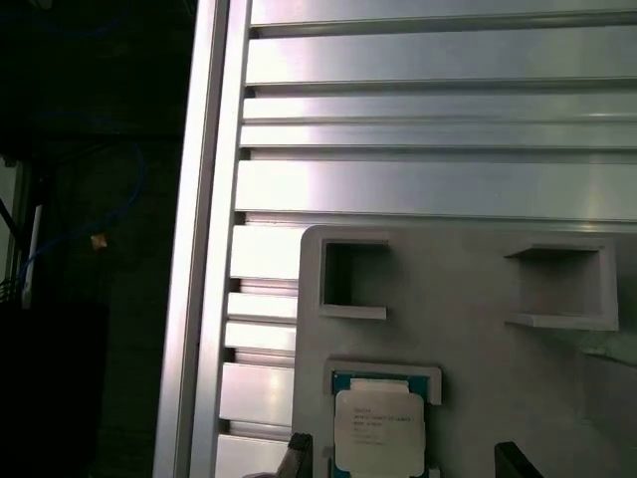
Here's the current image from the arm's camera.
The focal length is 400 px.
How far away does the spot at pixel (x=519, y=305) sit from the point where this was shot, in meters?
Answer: 0.210 meters
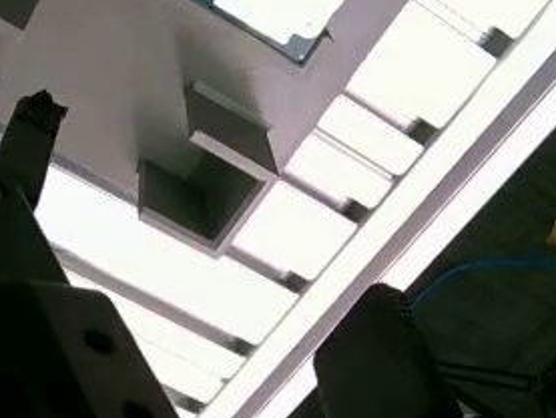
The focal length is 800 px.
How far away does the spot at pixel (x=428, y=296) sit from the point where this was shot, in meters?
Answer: 1.380 meters
